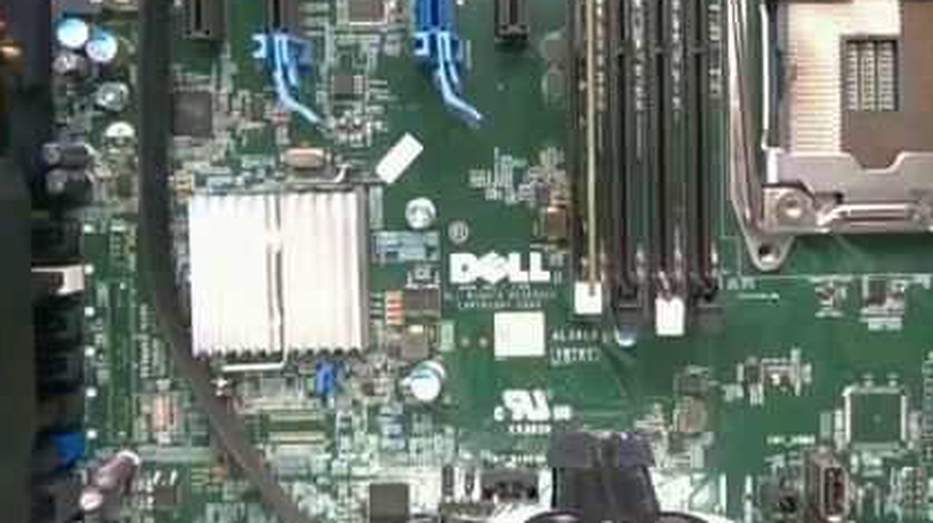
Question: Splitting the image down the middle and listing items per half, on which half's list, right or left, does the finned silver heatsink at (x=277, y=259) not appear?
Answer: right

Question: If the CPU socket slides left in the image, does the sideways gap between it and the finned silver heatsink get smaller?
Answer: yes

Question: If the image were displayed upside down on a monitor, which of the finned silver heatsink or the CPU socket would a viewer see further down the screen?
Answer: the CPU socket

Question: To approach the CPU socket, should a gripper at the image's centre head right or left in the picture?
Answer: right

